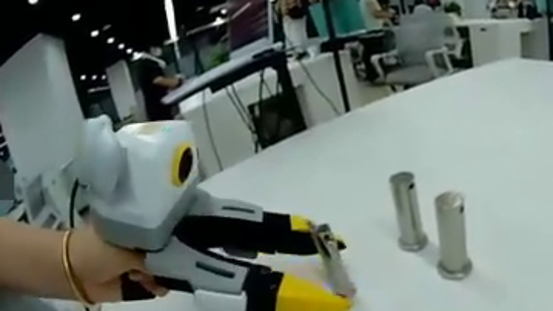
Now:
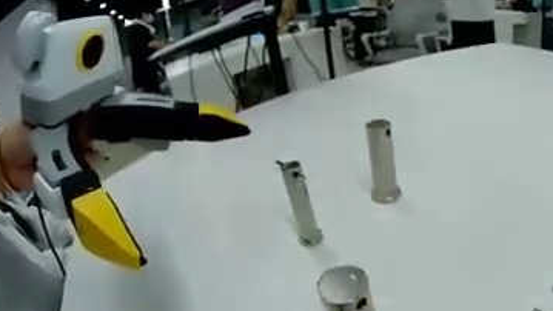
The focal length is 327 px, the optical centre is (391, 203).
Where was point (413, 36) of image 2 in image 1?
[422, 53]
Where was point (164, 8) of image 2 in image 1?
[171, 40]
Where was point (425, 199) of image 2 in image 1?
hidden
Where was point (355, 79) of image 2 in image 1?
[369, 111]
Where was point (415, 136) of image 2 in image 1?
[435, 173]
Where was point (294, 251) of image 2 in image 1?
hidden
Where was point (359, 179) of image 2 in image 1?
[385, 227]
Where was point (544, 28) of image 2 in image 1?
[551, 33]
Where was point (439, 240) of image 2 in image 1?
[467, 287]
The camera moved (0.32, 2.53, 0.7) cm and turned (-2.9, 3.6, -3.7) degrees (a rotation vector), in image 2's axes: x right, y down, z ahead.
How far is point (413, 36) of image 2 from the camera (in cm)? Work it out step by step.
Same point in image 1: (422, 53)
Lens distortion: too large to triangulate
Depth ≈ 248.9 cm
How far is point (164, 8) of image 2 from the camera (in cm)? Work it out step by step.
Same point in image 1: (171, 40)
Lens distortion: too large to triangulate
Depth ≈ 324.8 cm
